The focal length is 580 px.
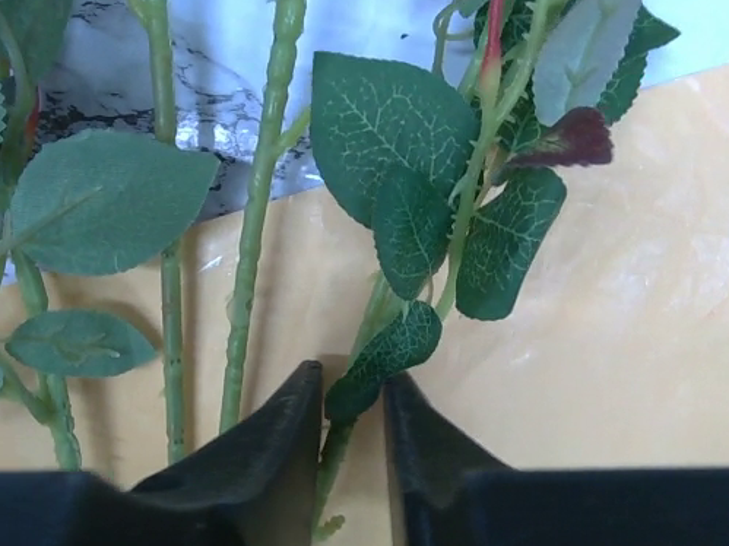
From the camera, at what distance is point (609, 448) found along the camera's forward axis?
0.516 feet

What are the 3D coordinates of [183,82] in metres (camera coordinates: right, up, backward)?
(-0.045, 0.048, -0.146)

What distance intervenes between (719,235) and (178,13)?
0.148m

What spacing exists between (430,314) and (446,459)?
1.64 inches

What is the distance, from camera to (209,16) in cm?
14.4

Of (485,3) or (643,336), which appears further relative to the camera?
(643,336)

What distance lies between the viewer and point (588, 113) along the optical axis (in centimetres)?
10.4

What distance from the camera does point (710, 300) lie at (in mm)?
150

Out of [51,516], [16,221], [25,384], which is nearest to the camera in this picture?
[51,516]

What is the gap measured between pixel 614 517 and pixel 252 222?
0.118 meters

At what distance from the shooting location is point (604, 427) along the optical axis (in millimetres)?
156

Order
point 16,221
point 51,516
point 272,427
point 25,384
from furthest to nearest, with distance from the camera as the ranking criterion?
point 25,384 > point 16,221 > point 272,427 > point 51,516

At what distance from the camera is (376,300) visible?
0.470ft

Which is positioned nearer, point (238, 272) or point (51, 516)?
point (51, 516)

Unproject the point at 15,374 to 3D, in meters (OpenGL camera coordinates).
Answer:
(-0.086, -0.025, -0.141)

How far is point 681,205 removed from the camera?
0.146m

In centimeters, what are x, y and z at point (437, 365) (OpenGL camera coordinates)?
(2.0, -2.5, -15.2)

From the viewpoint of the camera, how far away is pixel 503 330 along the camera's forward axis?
15.2 cm

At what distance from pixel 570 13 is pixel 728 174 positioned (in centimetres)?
7.1

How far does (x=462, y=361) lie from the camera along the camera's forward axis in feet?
0.501

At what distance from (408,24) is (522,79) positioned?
44 millimetres

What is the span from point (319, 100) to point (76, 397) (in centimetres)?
10.4

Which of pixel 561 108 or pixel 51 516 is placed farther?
pixel 561 108
